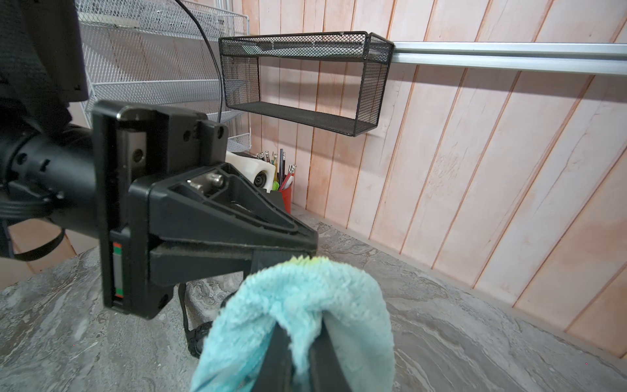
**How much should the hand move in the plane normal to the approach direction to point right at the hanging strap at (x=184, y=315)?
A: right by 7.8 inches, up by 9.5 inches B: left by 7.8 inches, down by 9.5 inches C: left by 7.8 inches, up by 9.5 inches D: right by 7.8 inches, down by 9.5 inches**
B

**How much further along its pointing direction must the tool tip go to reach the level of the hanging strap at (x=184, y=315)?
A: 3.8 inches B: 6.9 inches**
B

